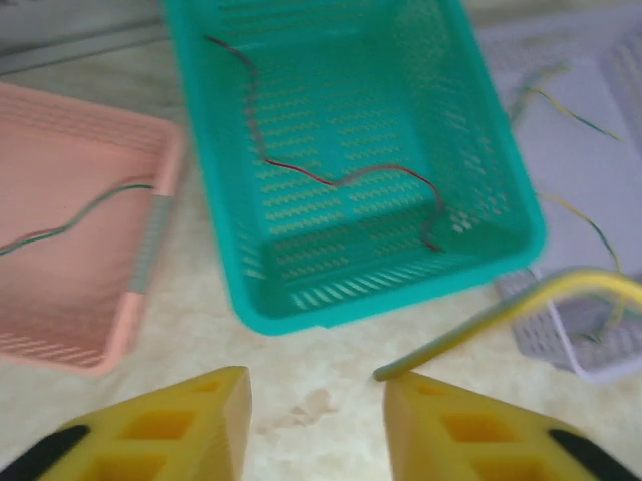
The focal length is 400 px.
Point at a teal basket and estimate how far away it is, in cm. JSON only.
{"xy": [373, 82], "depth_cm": 44.9}
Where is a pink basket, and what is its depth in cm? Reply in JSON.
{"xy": [74, 286], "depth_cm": 37.0}
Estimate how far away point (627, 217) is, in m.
0.451
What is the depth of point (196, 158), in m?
0.412
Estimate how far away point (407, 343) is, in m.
0.396
